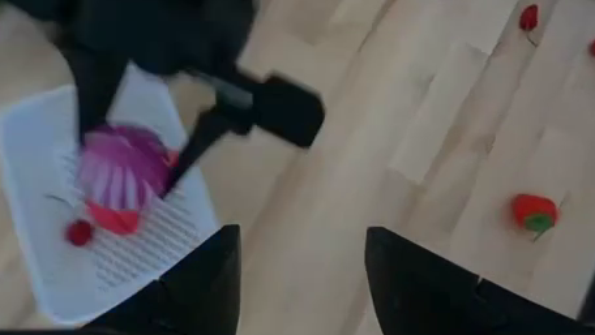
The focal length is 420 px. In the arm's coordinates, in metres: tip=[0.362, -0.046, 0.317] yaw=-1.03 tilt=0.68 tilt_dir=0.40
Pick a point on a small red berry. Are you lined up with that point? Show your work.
Small red berry: pixel (78, 233)
Going straight down, the gripper lands at: (241, 298)
Offset right in the picture ≈ -0.158 m
Offset up in the picture ≈ 0.060 m
Picture right, in the arm's axes = (cos(yaw), sin(yaw)) = (cos(-1.03), sin(-1.03)) = (0.515, -0.857)
Picture up, in the arm's axes = (-sin(yaw), cos(yaw)) = (0.857, 0.515)
Move = offset right · picture right + offset up · picture up = -0.158 · (0.515, -0.857) + 0.060 · (0.857, 0.515) = (-0.030, 0.166) m
Target = tip + move = (0.362, -0.046) + (-0.030, 0.166) = (0.332, 0.120) m
Distance to move = √((-0.030)² + 0.166²) = 0.169 m
Lined up (within 0.02 m)? 0.169 ≥ 0.02, so no
